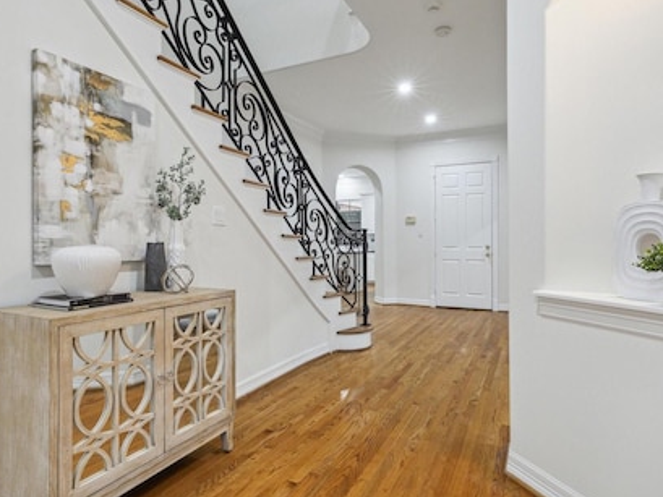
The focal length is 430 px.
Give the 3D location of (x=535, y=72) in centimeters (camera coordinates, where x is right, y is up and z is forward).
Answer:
(89, 78, 195)

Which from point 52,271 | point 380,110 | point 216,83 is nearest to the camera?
point 52,271

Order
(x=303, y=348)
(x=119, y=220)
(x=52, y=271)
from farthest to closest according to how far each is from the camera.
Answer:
(x=303, y=348)
(x=119, y=220)
(x=52, y=271)

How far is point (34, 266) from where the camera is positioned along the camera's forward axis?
1674 millimetres

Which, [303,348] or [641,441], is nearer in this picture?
[641,441]

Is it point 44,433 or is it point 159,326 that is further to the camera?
point 159,326

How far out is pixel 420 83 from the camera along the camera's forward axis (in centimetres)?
465

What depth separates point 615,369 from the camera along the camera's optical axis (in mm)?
1582

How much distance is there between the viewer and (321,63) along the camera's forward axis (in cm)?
415

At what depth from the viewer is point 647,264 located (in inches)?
58.1

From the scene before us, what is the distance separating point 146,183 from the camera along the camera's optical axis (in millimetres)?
2190

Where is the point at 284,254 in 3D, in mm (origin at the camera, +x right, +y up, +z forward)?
(-385, -52, 3425)

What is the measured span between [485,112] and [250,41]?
3116mm

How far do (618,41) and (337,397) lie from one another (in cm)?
246

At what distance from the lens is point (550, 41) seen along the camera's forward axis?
1907 millimetres

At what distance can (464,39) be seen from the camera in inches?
146

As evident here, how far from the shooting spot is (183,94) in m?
2.48

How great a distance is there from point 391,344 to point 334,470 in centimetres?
260

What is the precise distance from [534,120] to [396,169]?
5379 mm

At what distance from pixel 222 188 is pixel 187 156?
373 mm

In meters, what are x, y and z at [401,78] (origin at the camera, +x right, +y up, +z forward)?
(0.71, 1.76, 4.51)

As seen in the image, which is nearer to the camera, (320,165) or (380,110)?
(380,110)

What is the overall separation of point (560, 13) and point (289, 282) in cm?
247
